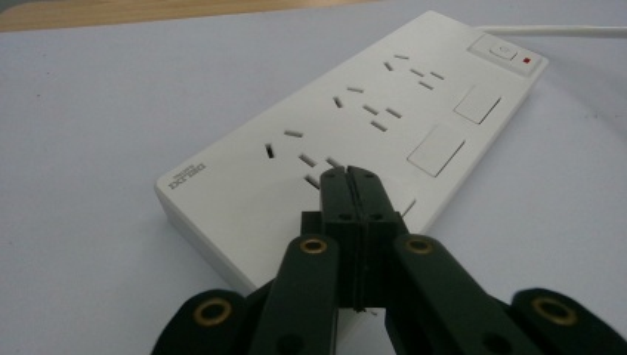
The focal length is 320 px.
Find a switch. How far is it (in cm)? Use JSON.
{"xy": [432, 156], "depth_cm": 13.6}
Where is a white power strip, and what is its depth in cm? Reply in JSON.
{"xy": [404, 114], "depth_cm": 15.2}
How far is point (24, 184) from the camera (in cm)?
14.2
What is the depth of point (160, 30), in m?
0.23
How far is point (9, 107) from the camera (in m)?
0.17
